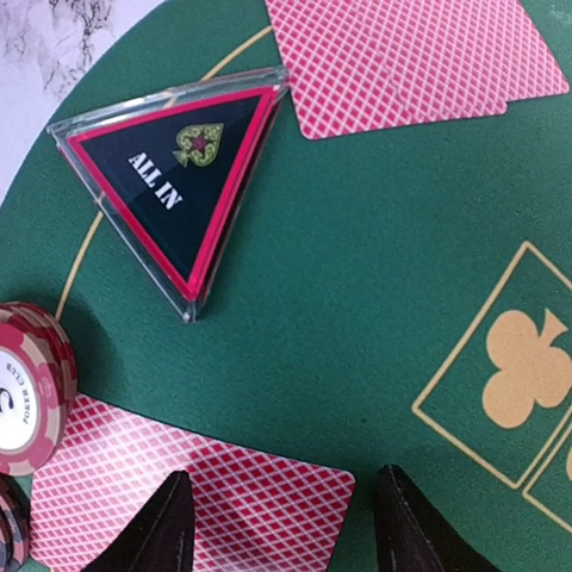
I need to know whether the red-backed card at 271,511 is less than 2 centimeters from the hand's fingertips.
yes
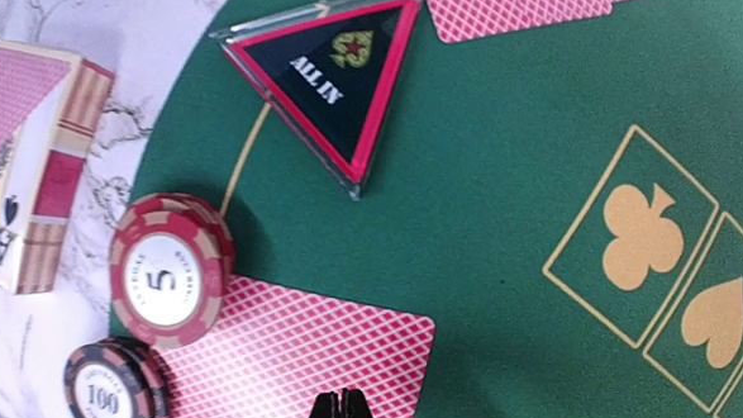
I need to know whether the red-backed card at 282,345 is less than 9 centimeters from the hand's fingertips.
yes
